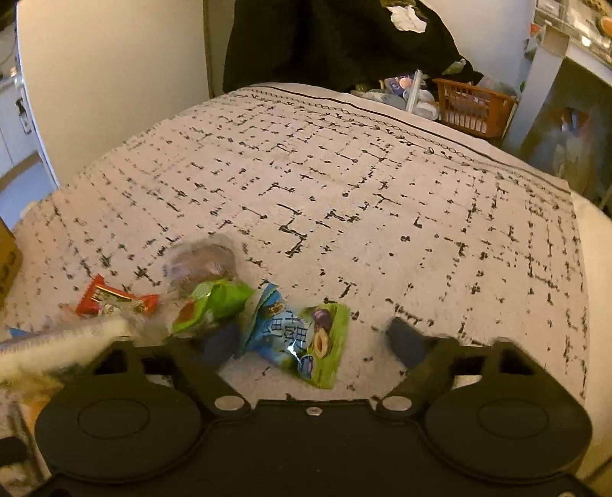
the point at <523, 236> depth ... 20.4 cm
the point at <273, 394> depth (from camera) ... 13.0 cm
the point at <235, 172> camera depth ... 26.9 cm
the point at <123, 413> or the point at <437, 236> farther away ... The point at <437, 236>
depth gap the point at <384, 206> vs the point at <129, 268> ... 4.3 cm
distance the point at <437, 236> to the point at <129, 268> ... 24.2 cm
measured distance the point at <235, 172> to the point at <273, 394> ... 21.2 cm
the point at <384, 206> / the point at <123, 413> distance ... 22.7 cm
